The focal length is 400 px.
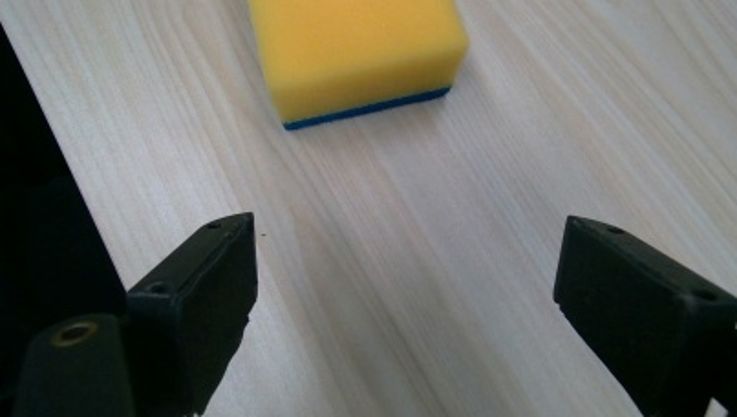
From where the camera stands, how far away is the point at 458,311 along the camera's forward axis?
15.0 cm

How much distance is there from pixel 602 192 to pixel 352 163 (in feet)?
0.331

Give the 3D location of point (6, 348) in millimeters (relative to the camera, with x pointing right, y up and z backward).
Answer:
(-210, -81, -229)

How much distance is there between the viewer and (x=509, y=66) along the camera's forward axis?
16.8cm

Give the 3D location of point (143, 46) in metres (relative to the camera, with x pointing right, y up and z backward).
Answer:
(-0.095, 0.068, -0.165)

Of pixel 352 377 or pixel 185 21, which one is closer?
pixel 352 377

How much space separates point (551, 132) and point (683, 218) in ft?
0.201

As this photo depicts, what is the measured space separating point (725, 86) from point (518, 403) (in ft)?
0.520

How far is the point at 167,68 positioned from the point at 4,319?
0.629ft

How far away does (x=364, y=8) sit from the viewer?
0.134 metres

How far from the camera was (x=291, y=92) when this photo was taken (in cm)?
13.3

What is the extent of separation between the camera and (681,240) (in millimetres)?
156

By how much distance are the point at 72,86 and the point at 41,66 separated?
16 millimetres

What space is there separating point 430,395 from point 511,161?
0.311ft

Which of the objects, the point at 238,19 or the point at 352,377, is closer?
the point at 352,377

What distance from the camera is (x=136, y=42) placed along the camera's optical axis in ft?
0.542

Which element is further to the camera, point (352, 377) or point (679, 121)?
point (679, 121)

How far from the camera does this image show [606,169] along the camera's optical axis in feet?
0.526

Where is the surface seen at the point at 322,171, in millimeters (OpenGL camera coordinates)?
(-18, 15, -158)

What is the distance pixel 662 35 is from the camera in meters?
0.173

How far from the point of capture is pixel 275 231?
153mm
